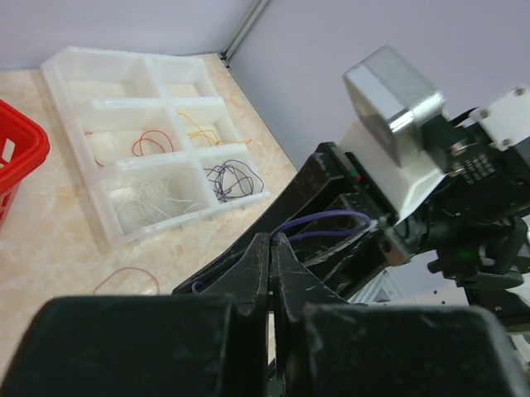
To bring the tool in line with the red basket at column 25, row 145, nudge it left.
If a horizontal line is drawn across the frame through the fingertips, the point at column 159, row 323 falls below it.
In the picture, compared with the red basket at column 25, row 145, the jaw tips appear lower.
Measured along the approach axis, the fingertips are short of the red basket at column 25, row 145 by 163 millimetres.
